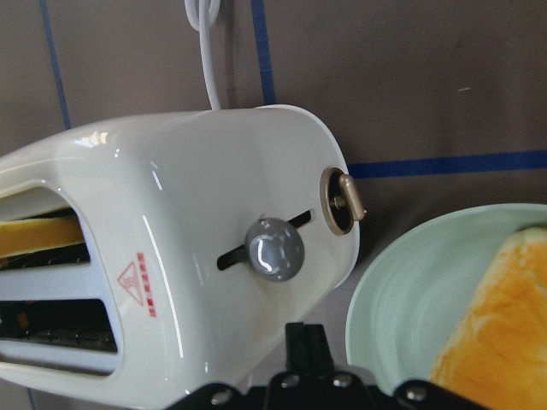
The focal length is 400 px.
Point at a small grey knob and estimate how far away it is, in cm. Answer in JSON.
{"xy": [273, 249], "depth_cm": 14.3}
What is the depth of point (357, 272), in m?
0.278
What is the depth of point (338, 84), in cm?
25.6
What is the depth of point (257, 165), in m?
0.176
